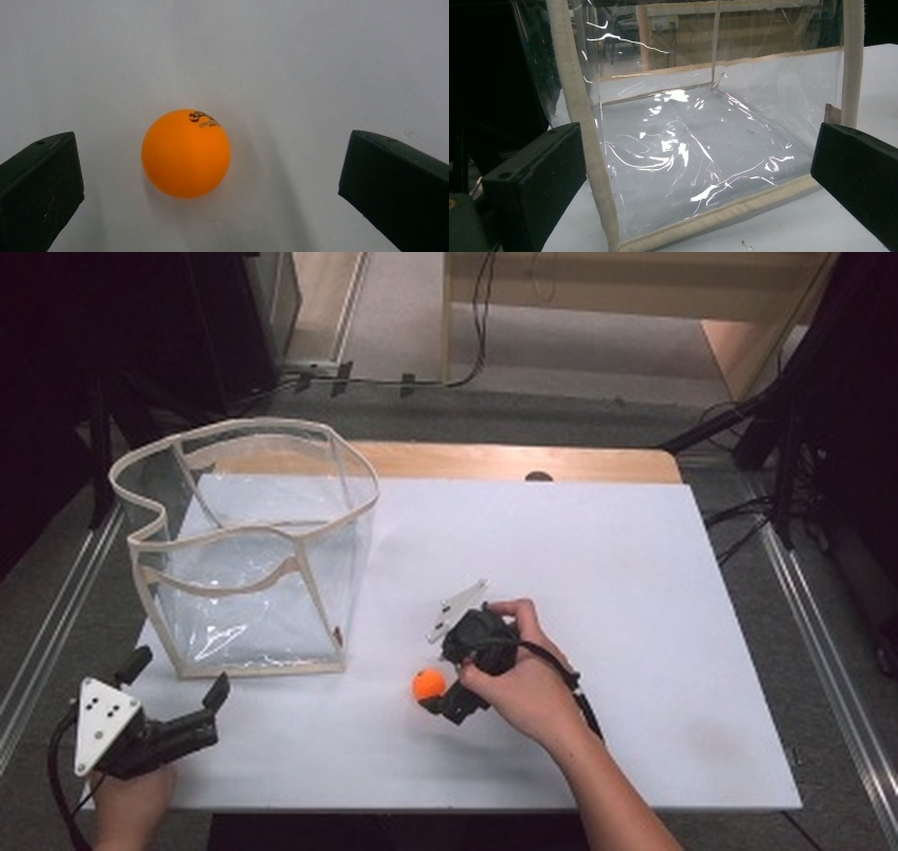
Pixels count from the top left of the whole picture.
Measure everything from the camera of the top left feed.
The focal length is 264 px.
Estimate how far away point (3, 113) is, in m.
0.151
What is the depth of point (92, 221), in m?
0.135
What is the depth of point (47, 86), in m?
0.153
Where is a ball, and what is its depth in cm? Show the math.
Pixel: (186, 153)
Endpoints: (142, 153), (230, 153)
Size in pixels = 230 - 142 = 88 px
Actual size ≈ 3.8 cm
Depth = focal length * actual size / size in pixels = 264 * 3.8 / 88 = 11.4 cm
